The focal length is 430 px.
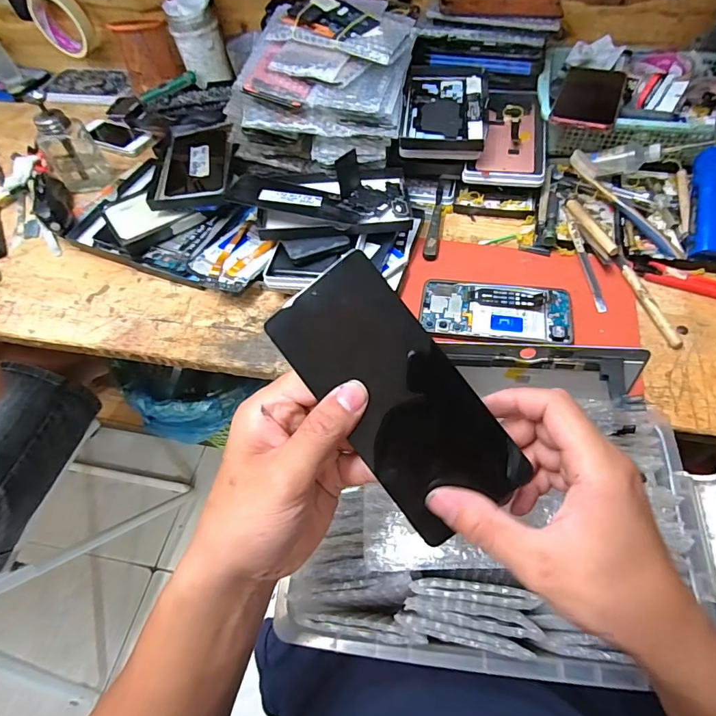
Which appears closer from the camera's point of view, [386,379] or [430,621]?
[430,621]

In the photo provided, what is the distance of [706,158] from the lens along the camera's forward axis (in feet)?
1.535

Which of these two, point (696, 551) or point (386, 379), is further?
point (386, 379)

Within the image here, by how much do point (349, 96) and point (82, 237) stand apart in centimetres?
37.6

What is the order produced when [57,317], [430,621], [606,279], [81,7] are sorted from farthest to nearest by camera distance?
[81,7], [57,317], [606,279], [430,621]

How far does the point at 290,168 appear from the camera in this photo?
576 millimetres

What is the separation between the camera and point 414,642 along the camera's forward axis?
0.284 meters

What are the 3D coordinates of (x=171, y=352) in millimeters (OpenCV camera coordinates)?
(-200, -5, 486)

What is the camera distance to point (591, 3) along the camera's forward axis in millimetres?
564

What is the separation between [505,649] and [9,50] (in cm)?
112.3

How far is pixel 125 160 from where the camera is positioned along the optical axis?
2.229ft

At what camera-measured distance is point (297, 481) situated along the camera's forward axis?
21.7 centimetres

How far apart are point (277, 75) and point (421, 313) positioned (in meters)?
0.318

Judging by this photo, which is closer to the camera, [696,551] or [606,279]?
[696,551]

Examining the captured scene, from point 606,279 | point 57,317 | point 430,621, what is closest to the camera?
point 430,621

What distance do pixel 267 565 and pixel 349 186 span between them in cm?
42.9

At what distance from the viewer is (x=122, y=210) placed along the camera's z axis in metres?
0.557

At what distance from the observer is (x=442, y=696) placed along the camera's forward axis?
1.036 feet

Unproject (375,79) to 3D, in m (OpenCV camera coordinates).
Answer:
(0.021, -0.313, 0.497)

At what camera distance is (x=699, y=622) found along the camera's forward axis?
19.3cm

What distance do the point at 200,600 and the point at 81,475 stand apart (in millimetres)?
1146

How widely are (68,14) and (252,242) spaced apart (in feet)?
1.801

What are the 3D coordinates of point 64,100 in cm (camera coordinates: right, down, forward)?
(-47.8, -42.1, 75.9)
